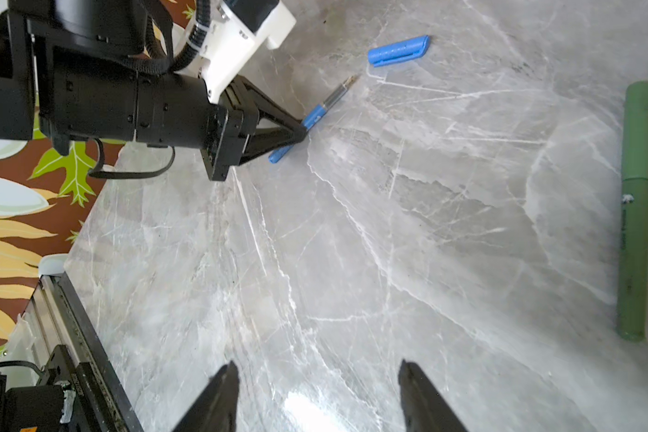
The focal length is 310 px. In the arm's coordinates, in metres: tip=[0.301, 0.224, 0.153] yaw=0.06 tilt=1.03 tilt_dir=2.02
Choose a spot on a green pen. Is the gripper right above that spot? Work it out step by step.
Green pen: at (637, 214)
Spot straight below the gripper: (433, 375)
Error right in the image ≈ 0.122 m
Error up in the image ≈ 0.075 m
Image right, in the arm's axes = (cos(yaw), sin(yaw)) = (cos(0.06), sin(0.06)) = (0.998, 0.060)
Image up, in the arm's axes = (-sin(yaw), cos(yaw)) = (-0.060, 0.998)
Move = error right · image right + error up · image up = 0.122 · (0.998, 0.060) + 0.075 · (-0.060, 0.998) = (0.117, 0.082) m
New position = tip + move = (0.301, 0.224) + (0.117, 0.082) = (0.418, 0.306) m
Length of the move = √(0.117² + 0.082²) = 0.143 m
Lined up (within 0.02 m)? 0.143 ≥ 0.02, so no
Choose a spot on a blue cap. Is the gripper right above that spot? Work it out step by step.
Blue cap: at (397, 52)
Spot straight below the gripper: (433, 375)
Error right in the image ≈ 0.010 m, after correcting for the viewing angle (in raw pixels, the point is left of the landing spot)
Error up in the image ≈ 0.253 m
Image right, in the arm's axes = (cos(yaw), sin(yaw)) = (cos(0.06), sin(0.06)) = (0.998, 0.060)
Image up, in the arm's axes = (-sin(yaw), cos(yaw)) = (-0.060, 0.998)
Move = error right · image right + error up · image up = 0.010 · (0.998, 0.060) + 0.253 · (-0.060, 0.998) = (-0.005, 0.253) m
New position = tip + move = (0.301, 0.224) + (-0.005, 0.253) = (0.296, 0.477) m
Length of the move = √((-0.005)² + 0.253²) = 0.253 m
Lined up (within 0.02 m)? 0.253 ≥ 0.02, so no
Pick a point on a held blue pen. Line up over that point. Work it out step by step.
Held blue pen: at (321, 112)
Spot straight below the gripper: (433, 375)
Error right in the image ≈ -0.076 m
Error up in the image ≈ 0.228 m
Image right, in the arm's axes = (cos(yaw), sin(yaw)) = (cos(0.06), sin(0.06)) = (0.998, 0.060)
Image up, in the arm's axes = (-sin(yaw), cos(yaw)) = (-0.060, 0.998)
Move = error right · image right + error up · image up = -0.076 · (0.998, 0.060) + 0.228 · (-0.060, 0.998) = (-0.090, 0.223) m
New position = tip + move = (0.301, 0.224) + (-0.090, 0.223) = (0.211, 0.447) m
Length of the move = √((-0.090)² + 0.223²) = 0.240 m
Already lined up (within 0.02 m)? 0.240 ≥ 0.02, so no
